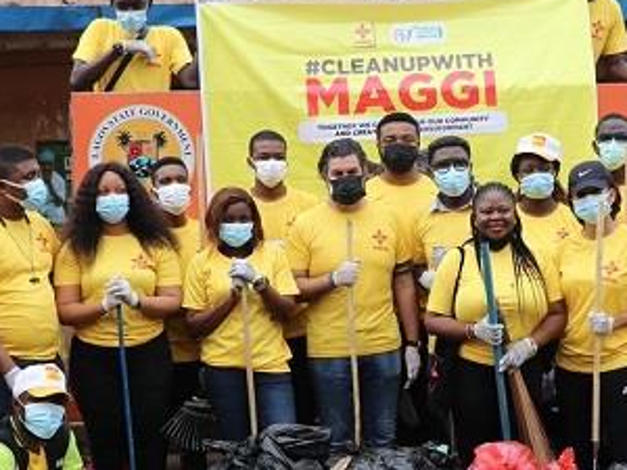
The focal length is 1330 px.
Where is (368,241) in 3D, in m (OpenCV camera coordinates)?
(0.26, 0.03, 6.27)

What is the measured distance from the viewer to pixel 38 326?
5750mm

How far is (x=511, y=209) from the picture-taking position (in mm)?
5797

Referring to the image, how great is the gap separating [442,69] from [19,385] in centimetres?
331

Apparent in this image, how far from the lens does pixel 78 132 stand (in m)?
7.11

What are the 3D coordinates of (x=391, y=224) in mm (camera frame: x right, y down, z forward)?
(375, -50, 6355)

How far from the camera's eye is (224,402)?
609 centimetres

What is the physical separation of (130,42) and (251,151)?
1.18 meters

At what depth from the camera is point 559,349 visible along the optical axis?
594 centimetres

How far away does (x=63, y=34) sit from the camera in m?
10.4

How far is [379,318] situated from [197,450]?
3.45ft

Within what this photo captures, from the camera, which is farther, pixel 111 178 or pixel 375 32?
pixel 375 32

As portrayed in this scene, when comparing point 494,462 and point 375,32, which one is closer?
point 494,462

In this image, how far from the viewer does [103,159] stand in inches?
281

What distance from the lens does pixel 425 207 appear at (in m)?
6.50

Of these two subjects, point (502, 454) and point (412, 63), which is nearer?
point (502, 454)

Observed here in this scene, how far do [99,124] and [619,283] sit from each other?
2.92m

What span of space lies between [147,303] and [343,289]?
92cm

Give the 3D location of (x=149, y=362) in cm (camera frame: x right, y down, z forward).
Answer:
(-73, 57, 601)

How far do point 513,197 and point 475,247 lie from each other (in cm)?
28

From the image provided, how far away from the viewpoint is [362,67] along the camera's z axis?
24.3 ft
